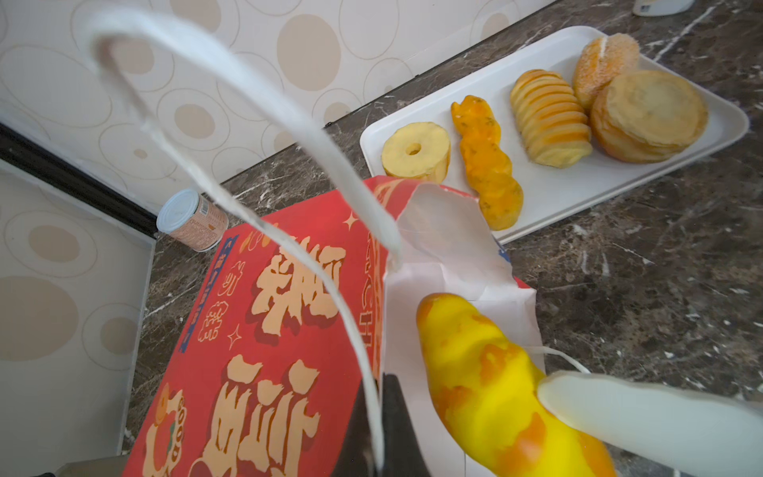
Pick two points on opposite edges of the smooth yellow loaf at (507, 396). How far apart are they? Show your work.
Real size ≈ 5.6 cm
Edges: (453, 440), (541, 370)
Apparent size = sqrt((541 - 453)^2 + (440 - 370)^2) = 112 px
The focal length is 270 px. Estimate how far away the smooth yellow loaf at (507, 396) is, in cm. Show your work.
Depth = focal length * real size / apparent size = 270 * 5.6 / 112 = 13.5 cm
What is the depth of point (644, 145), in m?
0.258
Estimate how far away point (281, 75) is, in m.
0.451
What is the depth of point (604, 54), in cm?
31.3
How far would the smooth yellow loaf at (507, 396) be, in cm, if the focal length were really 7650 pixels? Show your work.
Depth = focal length * real size / apparent size = 7650 * 5.6 / 112 = 382.5 cm
